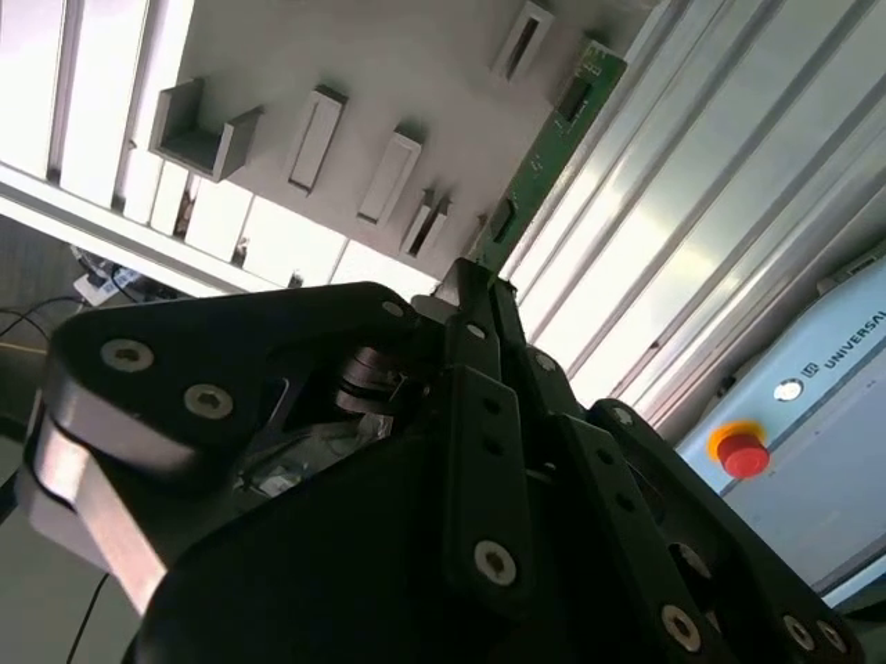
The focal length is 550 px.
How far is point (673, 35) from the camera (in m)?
0.281
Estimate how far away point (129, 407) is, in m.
0.068
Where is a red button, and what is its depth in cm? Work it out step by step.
Location: (742, 455)
Edges: (733, 434), (754, 476)
Size in the image = √((754 - 733)² + (476 - 434)²) = 47 px
Real size ≈ 3.1 cm
Depth = focal length × real size / size in the image = 550 × 3.1 / 47 = 36.3 cm
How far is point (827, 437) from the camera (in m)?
0.367
